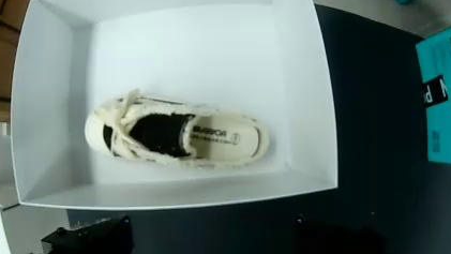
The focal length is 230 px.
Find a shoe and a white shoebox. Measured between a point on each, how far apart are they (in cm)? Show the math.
Shoe: pixel (135, 127), depth ≈ 28.7 cm
White shoebox: pixel (213, 27), depth ≈ 34.0 cm
Difference in the image plane ≈ 19.8 cm
Depth difference = 34.0 − 28.7 = 5.3 cm
Straight-line distance = √(difference in the image plane² + depth difference²) = √(19.8² + 5.3²) = 20.5 cm
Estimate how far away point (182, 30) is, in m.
0.339
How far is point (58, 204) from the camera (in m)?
0.209
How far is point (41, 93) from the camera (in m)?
0.259
